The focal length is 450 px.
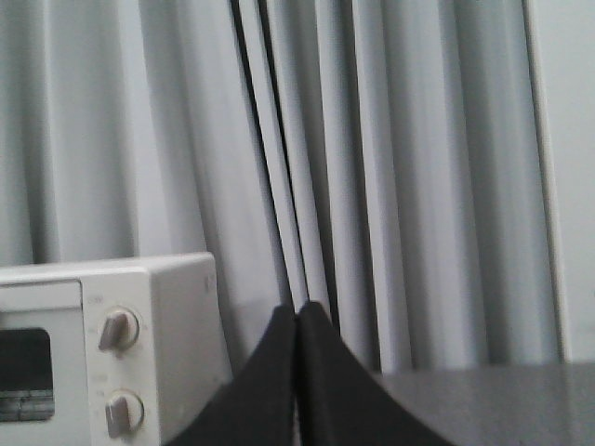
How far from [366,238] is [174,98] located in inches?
15.35

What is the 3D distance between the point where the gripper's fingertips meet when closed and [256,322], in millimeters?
654

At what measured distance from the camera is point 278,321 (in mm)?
100

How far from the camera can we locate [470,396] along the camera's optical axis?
58.8 centimetres

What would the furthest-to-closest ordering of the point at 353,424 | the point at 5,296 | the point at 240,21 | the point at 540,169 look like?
the point at 240,21 > the point at 540,169 > the point at 5,296 > the point at 353,424

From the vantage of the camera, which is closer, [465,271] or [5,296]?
[5,296]

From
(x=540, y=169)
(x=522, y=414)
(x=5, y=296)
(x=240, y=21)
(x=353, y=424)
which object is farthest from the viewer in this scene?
(x=240, y=21)

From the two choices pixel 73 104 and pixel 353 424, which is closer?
pixel 353 424

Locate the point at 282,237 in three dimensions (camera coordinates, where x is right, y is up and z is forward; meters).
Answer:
(-0.030, -0.039, 0.726)

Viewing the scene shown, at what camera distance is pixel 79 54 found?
2.528 feet

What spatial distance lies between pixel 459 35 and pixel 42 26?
68.2cm

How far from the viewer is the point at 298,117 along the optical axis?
73.3cm

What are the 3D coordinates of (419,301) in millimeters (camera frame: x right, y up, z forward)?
(188, -140, 722)

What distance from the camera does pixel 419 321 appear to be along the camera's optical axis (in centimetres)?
72.4

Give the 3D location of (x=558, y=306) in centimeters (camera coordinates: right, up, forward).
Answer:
(38.8, -14.0, 69.3)

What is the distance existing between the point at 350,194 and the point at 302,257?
12.8cm

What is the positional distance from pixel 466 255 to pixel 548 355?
188mm

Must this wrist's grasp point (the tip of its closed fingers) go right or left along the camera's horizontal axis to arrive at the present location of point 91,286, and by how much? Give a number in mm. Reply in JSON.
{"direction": "left", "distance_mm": 194}

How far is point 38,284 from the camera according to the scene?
430 millimetres

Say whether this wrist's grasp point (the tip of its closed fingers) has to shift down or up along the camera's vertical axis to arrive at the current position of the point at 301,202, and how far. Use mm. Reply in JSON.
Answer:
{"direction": "up", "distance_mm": 50}

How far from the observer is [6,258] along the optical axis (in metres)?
0.738

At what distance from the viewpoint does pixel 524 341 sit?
27.07 inches

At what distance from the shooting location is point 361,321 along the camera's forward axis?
72.1cm

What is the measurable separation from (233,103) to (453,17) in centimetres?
36.6

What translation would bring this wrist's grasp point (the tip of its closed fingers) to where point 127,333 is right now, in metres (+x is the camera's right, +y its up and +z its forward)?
(-0.155, -0.075, 0.291)

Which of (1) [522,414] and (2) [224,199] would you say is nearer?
(1) [522,414]

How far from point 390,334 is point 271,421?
67.6 cm
